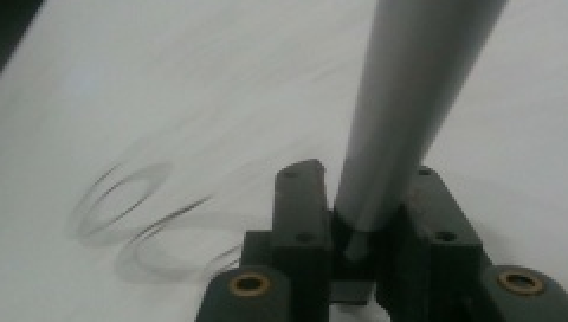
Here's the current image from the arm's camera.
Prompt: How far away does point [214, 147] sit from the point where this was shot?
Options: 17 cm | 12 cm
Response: 17 cm

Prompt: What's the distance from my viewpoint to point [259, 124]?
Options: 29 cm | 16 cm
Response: 16 cm

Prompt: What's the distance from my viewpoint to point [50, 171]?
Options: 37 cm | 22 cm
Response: 22 cm

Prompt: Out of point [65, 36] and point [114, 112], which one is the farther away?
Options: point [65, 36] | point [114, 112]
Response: point [65, 36]

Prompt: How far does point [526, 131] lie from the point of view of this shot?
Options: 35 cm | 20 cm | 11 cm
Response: 11 cm

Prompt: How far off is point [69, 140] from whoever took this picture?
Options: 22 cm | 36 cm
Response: 22 cm

